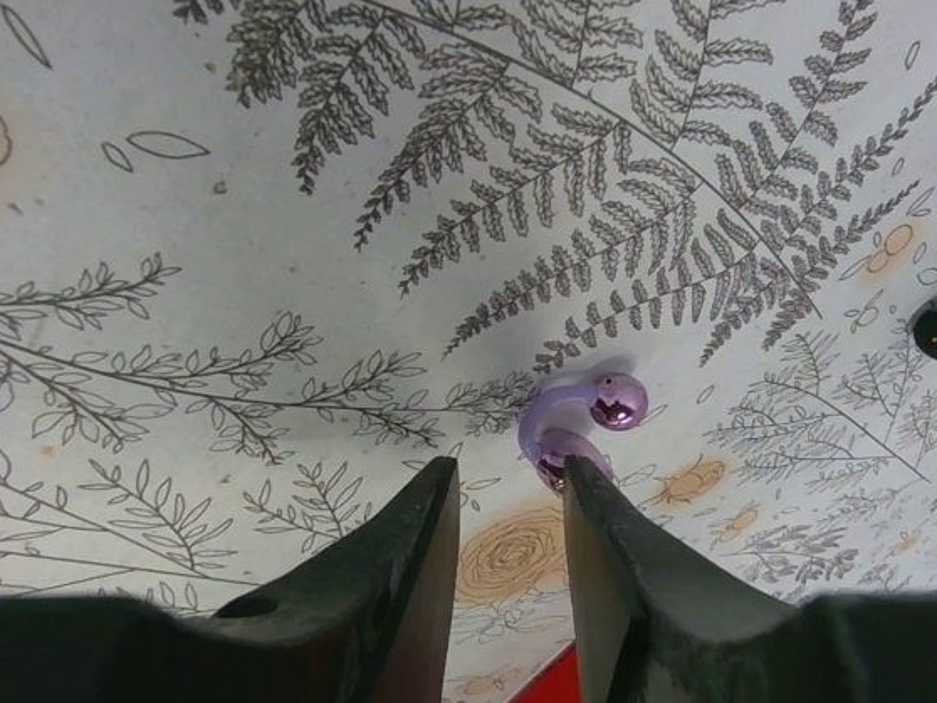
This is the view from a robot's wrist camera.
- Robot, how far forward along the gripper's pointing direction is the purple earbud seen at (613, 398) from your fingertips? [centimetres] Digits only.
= 1.9
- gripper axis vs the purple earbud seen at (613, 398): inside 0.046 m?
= yes
